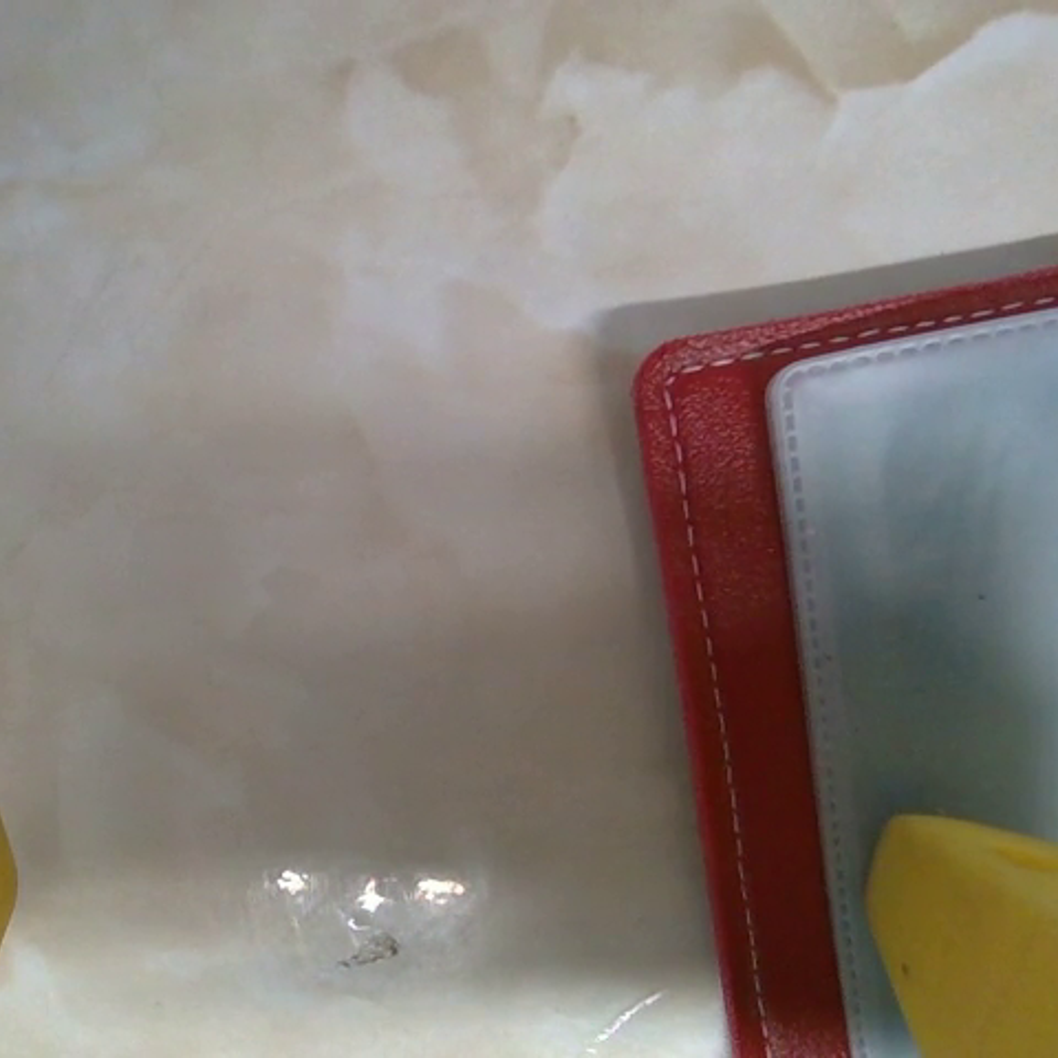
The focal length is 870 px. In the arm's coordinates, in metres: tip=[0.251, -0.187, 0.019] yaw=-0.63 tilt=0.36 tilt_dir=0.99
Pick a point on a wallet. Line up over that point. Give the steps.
Wallet: at (902, 486)
Where the gripper would land: (443, 818)
Error right in the picture ~ 0.049 m
Error up in the picture ~ 0.040 m
Picture right, in the arm's axes = (cos(yaw), sin(yaw)) = (cos(-0.63), sin(-0.63)) = (0.808, -0.589)
Picture up, in the arm's axes = (-sin(yaw), cos(yaw)) = (0.589, 0.808)
Move = error right * picture right + error up * picture up = 0.049 * (0.808, -0.589) + 0.040 * (0.589, 0.808) = (0.063, 0.003) m
New position = tip + move = (0.251, -0.187) + (0.063, 0.003) = (0.314, -0.184) m
Length of the move = sqrt(0.063**2 + 0.003**2) = 0.063 m
Lined up already (within 0.02 m)? 0.063 >= 0.02, so no
